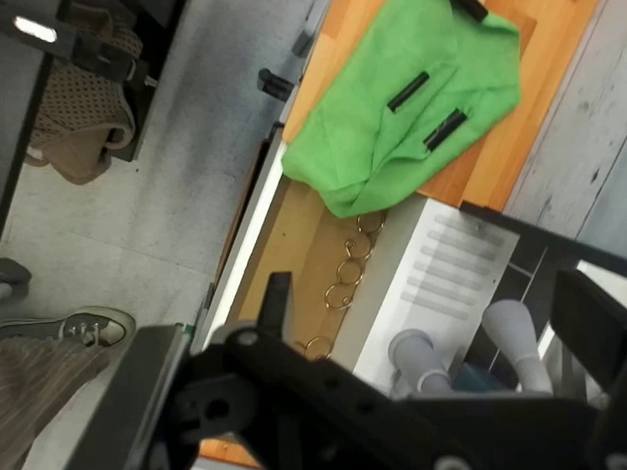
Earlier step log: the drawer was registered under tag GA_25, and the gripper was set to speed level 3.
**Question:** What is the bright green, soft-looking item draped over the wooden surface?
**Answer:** A cloth

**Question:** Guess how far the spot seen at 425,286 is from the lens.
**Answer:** ~0.515 metres

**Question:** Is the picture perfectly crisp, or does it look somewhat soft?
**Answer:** It looks somewhat soft, with some blur in places.

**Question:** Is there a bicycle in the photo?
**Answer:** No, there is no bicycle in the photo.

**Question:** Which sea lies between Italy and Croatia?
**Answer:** The Adriatic Sea lies between Italy and Croatia.

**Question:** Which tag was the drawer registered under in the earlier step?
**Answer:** GA_25

